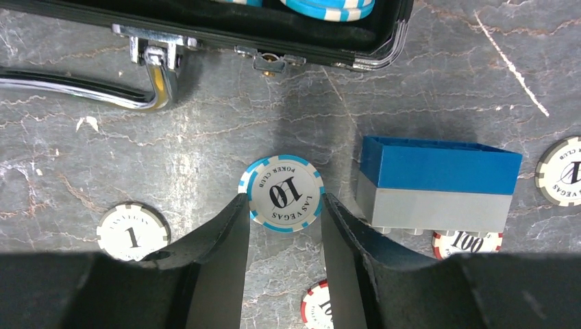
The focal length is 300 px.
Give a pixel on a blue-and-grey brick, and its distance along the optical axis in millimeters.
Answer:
[438,181], 131 millimeters

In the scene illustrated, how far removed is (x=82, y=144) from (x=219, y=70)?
84 millimetres

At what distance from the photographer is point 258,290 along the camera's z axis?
0.179m

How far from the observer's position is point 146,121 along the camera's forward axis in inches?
6.07

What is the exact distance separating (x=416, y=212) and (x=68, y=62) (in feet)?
0.605

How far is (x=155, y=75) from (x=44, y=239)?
125mm

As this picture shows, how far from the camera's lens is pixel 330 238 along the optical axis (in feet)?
0.355

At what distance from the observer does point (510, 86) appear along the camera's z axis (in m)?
0.154

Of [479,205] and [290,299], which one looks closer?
[479,205]

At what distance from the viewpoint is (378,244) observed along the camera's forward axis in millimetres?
82

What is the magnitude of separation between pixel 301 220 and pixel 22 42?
163 millimetres

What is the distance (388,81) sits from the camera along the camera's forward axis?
5.98 inches

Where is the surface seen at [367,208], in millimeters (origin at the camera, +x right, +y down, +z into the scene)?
(38, 21, 144)

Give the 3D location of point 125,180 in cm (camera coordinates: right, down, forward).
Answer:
(-9.0, 0.8, 16.1)

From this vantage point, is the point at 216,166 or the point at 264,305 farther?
the point at 264,305

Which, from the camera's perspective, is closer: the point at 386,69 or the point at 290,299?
the point at 386,69

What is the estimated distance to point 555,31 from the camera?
0.148 metres

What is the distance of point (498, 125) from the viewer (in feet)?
0.520
